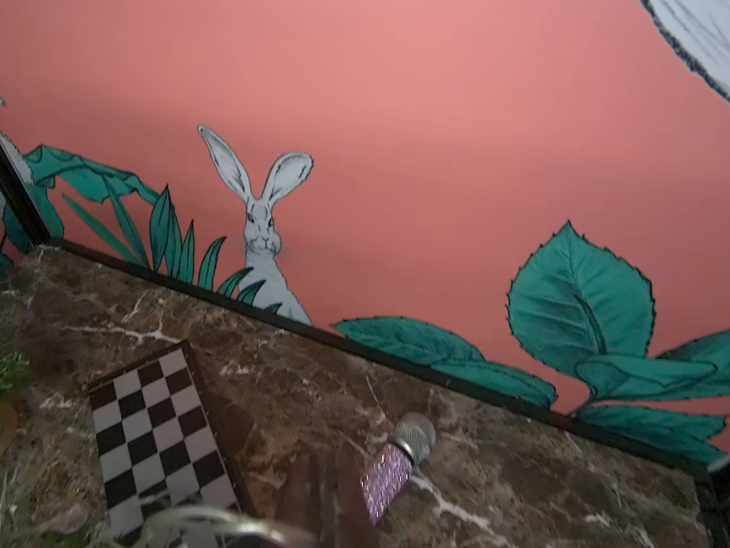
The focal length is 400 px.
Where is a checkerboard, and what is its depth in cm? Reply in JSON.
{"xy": [160, 455], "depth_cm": 48.5}
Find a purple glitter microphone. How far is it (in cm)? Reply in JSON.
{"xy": [409, 445], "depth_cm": 47.9}
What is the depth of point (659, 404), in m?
0.499
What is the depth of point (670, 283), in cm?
41.1
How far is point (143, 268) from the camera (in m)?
0.781
